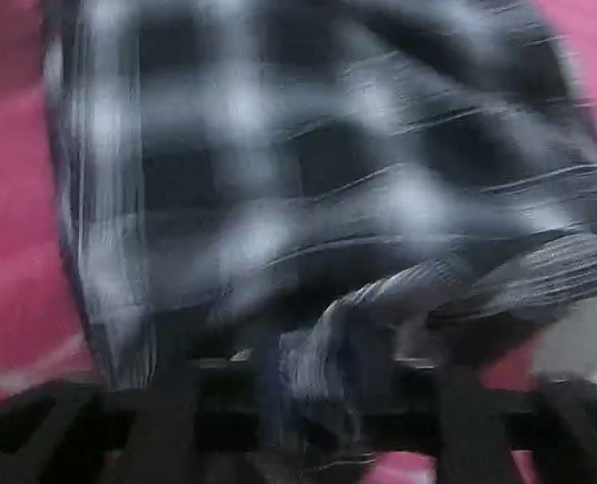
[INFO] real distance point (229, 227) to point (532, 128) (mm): 123
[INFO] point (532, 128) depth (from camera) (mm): 220
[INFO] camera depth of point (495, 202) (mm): 202
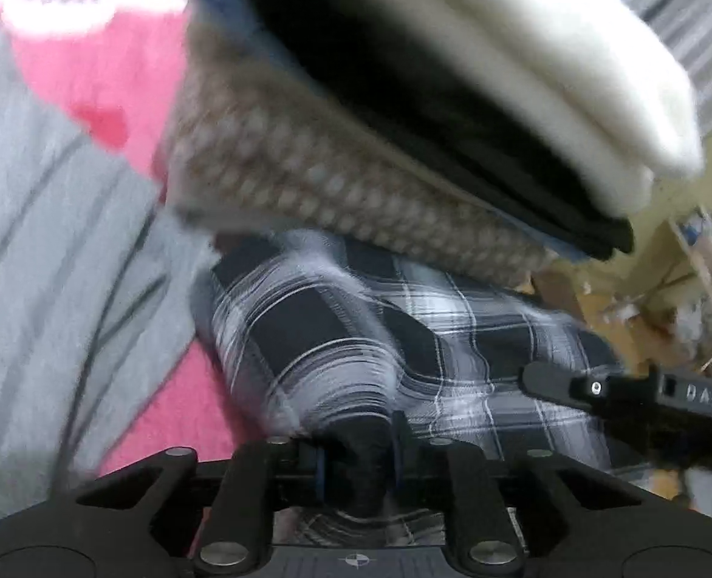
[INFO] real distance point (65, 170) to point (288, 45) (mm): 101
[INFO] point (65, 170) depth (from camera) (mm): 152
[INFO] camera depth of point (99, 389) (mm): 134
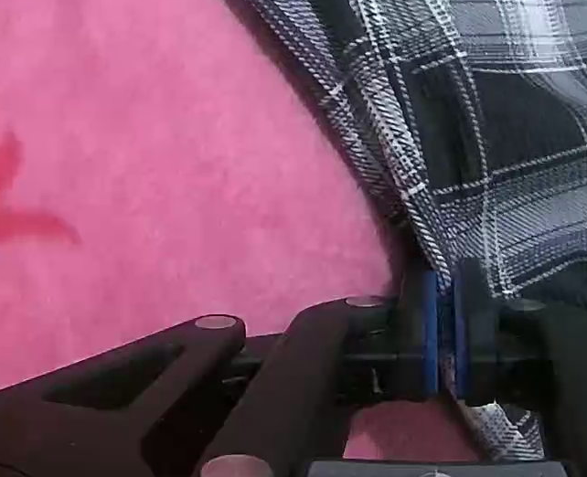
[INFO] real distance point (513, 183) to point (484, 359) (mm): 78
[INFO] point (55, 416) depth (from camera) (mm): 77
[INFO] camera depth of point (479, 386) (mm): 100
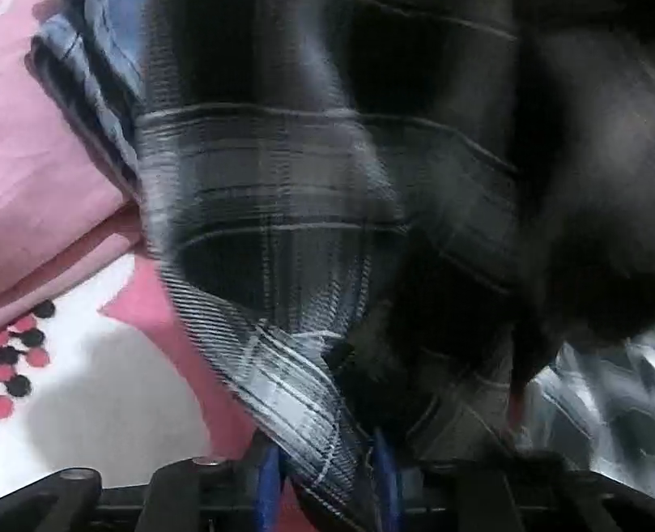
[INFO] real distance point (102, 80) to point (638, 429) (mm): 288
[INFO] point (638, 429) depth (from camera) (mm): 256
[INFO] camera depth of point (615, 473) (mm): 226
